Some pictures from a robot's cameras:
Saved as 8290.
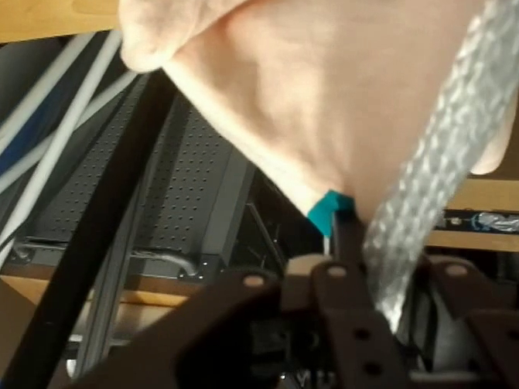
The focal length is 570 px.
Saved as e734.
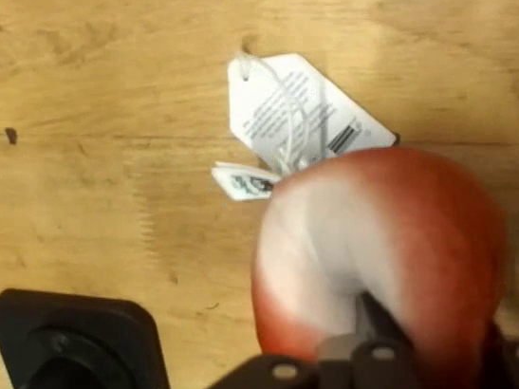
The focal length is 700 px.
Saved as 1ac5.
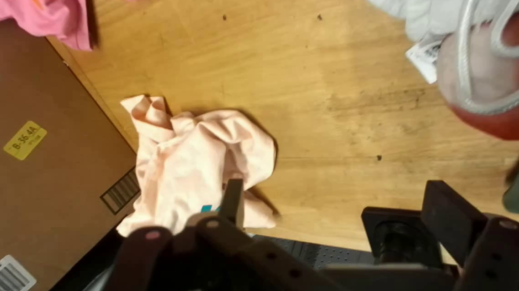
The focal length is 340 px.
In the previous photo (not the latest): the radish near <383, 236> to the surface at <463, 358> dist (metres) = 0.03
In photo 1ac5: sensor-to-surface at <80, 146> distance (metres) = 0.48
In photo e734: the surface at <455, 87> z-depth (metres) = 0.20
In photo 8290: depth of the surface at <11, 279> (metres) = 1.25
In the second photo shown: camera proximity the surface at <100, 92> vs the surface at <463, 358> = surface at <463, 358>
